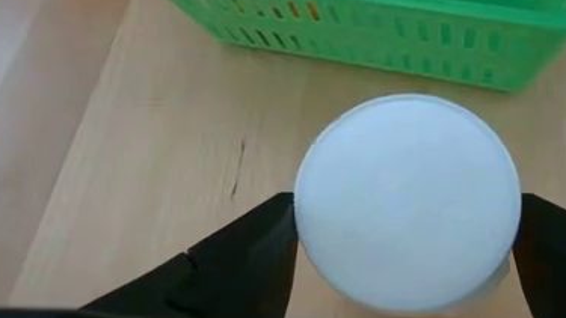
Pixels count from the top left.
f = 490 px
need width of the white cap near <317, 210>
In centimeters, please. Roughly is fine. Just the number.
4
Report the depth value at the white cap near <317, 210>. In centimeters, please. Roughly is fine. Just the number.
10
